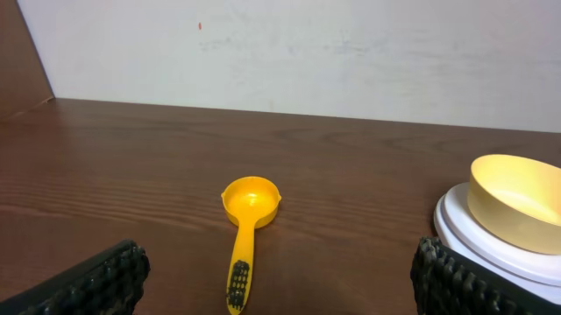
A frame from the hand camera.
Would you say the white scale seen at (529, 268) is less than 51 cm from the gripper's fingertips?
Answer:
Yes
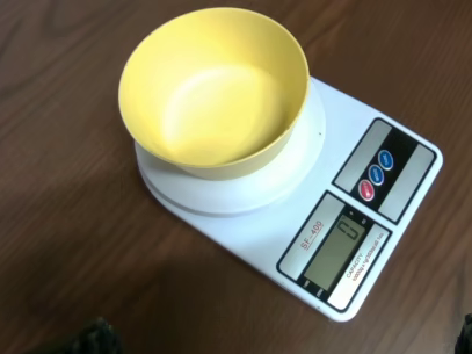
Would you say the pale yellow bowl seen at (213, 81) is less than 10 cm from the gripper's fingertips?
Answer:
No
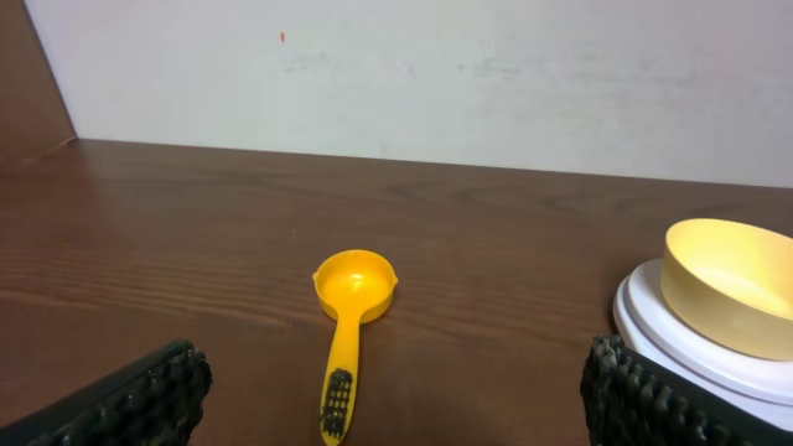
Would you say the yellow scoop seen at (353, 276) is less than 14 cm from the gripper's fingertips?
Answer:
No
